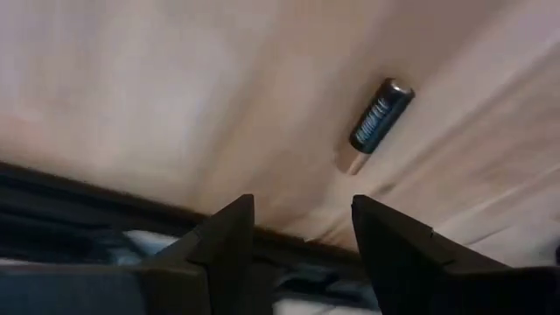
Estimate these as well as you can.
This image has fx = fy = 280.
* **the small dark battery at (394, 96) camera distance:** 115 millimeters
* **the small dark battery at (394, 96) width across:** 14 millimeters
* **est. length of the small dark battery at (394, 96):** 37 millimeters
